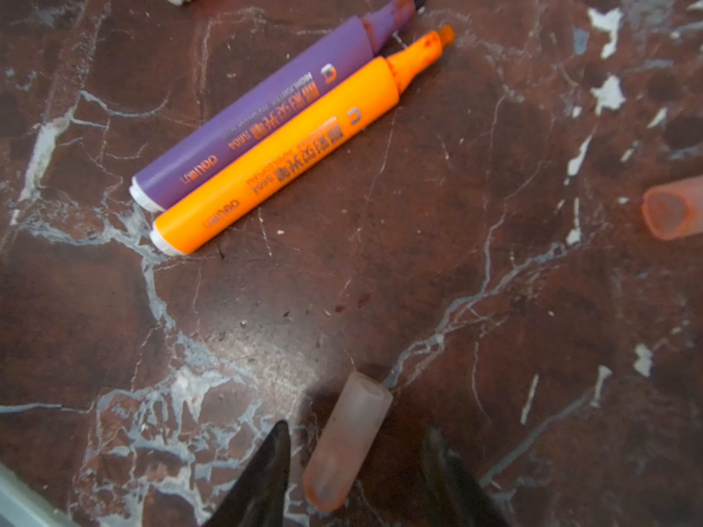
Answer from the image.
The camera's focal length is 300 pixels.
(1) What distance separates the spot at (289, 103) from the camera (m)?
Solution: 0.105 meters
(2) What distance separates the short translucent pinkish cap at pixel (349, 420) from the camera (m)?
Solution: 0.096 meters
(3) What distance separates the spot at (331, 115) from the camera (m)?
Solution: 0.099 meters
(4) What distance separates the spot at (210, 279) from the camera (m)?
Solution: 0.114 meters
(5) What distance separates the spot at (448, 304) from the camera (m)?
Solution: 0.101 meters
